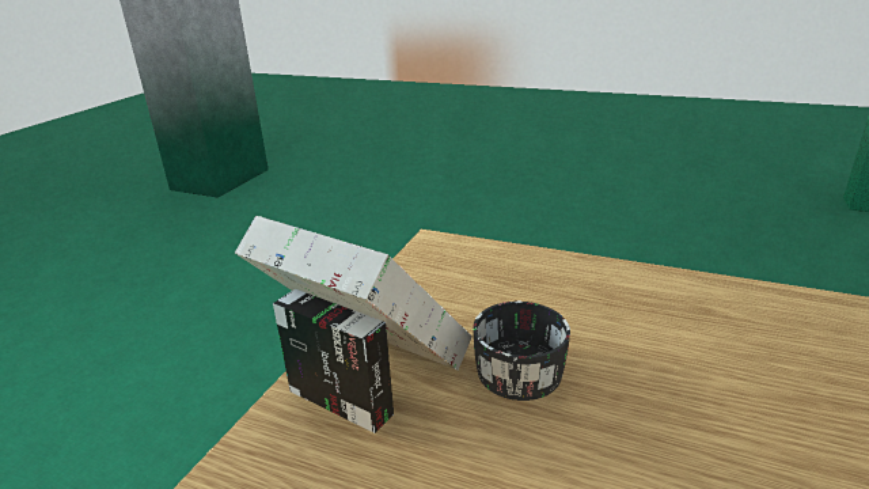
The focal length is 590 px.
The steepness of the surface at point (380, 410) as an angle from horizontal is 90°.
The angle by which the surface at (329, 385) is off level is 90°.
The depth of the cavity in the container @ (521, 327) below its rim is 5.7 cm.
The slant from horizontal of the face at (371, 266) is 39°.
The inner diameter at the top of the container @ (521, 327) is 9.8 cm.
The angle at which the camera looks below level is 28°.
